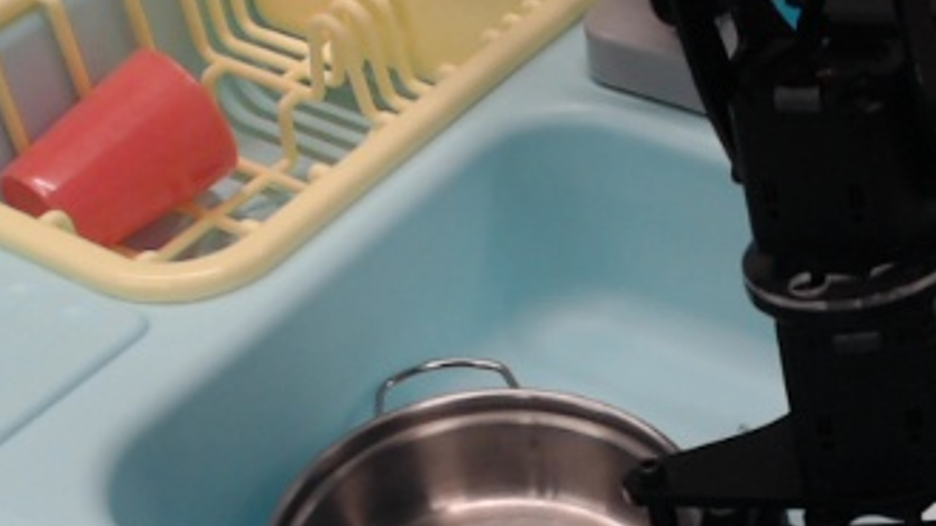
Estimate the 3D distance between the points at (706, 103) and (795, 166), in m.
0.020
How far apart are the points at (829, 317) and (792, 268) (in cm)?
1.4
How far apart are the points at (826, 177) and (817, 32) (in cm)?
3.1
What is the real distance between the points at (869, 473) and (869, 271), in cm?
4.3
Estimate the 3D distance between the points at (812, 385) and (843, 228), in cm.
3.2
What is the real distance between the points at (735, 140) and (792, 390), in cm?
4.7
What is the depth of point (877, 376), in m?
0.307
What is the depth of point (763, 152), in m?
0.290
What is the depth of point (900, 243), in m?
0.290
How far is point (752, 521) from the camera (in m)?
0.340
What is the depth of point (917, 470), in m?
0.317
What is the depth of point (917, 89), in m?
0.273
